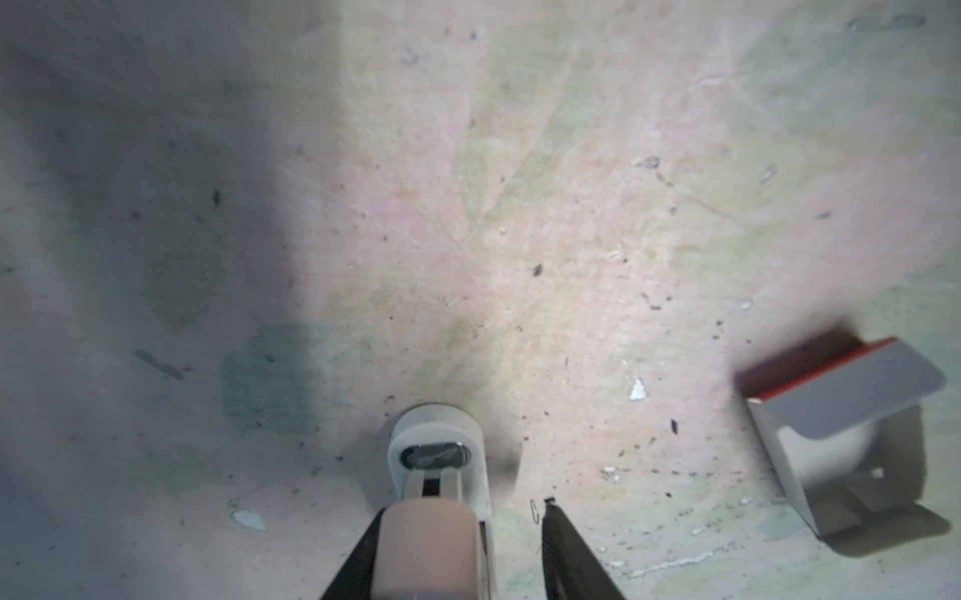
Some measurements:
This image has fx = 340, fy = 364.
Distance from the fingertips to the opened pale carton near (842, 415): 92 millimeters.
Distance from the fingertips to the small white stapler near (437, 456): 19 millimeters.
